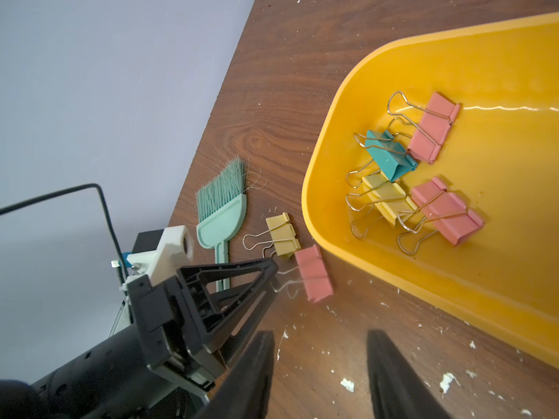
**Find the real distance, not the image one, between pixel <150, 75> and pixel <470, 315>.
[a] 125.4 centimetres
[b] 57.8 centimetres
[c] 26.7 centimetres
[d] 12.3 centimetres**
[b]

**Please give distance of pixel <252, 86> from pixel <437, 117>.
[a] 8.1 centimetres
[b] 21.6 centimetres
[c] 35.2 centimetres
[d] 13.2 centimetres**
[c]

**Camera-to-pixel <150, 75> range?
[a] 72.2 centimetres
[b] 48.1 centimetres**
[b]

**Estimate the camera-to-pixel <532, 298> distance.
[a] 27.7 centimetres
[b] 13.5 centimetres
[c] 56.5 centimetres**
[b]

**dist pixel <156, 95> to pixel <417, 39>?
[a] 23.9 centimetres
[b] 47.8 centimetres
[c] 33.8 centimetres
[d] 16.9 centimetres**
[b]

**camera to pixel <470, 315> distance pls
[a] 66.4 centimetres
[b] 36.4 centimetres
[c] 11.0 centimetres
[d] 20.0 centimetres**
[c]

